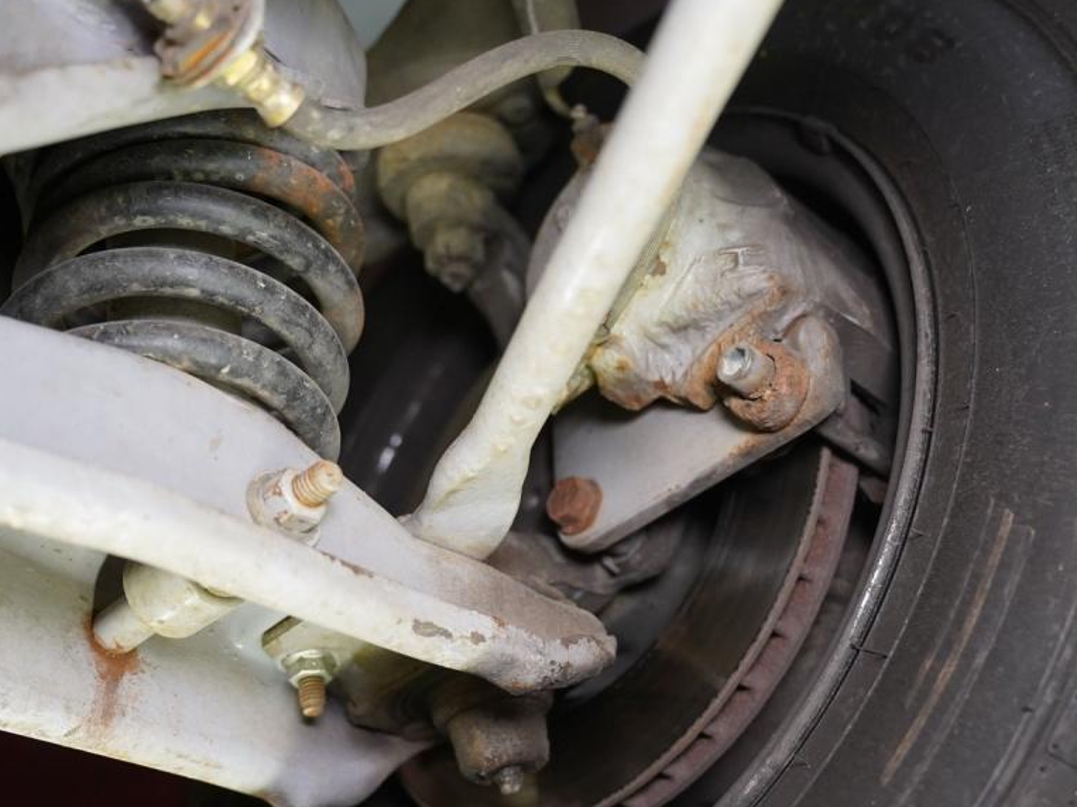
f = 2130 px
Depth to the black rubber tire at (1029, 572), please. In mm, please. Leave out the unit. 804
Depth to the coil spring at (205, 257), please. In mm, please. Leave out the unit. 820
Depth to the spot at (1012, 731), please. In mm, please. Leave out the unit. 782
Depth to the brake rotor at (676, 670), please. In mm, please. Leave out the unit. 986
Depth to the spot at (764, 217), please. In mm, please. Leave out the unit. 945
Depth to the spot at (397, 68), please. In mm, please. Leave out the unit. 1114
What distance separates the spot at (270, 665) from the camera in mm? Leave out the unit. 908
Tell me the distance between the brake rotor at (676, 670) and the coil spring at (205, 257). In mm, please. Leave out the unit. 300
